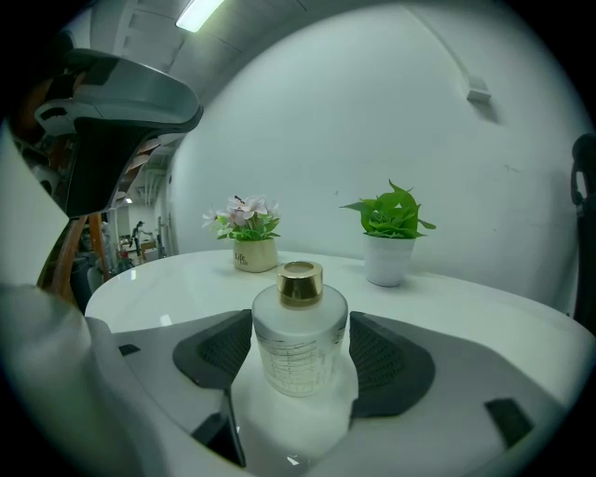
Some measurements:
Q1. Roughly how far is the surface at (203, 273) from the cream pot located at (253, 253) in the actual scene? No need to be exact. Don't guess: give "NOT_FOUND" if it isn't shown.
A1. Approx. 0.15 m.

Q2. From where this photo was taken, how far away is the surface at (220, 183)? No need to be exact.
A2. Approx. 0.88 m.

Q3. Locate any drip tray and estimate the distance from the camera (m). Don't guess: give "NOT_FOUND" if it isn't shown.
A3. NOT_FOUND

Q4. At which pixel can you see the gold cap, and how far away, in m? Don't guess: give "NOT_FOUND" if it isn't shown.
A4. (300, 281), 0.07 m

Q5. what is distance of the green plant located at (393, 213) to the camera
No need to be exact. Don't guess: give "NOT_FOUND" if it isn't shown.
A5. Approx. 0.22 m.

